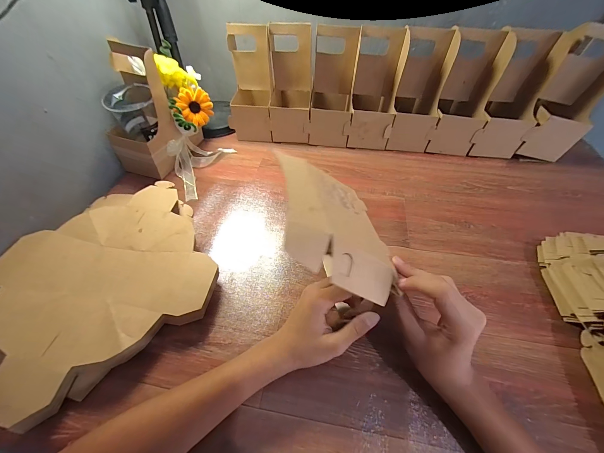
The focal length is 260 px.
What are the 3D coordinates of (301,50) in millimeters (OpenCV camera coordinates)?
(-2, -394, 582)

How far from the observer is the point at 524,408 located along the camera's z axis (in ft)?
0.955

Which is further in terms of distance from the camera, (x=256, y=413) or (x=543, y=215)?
(x=543, y=215)

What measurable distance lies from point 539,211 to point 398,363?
0.422 m

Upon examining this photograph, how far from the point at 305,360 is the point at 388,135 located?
0.521 metres

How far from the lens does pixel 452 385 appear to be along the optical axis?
0.254 m

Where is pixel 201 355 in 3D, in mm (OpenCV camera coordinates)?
(-130, 166, 334)

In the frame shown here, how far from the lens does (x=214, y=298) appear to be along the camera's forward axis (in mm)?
381

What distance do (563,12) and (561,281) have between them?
0.580 metres

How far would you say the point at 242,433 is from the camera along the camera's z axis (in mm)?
276

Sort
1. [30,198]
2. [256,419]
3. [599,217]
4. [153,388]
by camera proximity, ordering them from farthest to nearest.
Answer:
1. [599,217]
2. [30,198]
3. [153,388]
4. [256,419]

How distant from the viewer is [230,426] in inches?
10.92

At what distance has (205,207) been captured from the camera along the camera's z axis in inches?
20.03

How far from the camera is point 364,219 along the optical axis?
30.7cm

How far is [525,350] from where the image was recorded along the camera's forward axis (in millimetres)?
332

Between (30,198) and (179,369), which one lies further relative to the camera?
(30,198)

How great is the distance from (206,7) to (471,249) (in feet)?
2.614

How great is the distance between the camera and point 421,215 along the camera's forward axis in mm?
488

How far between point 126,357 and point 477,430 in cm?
38.6

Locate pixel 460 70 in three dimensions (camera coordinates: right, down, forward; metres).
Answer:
(0.347, -0.342, 0.569)

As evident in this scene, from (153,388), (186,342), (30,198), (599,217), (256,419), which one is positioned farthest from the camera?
(599,217)

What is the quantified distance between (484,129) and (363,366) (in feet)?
1.817
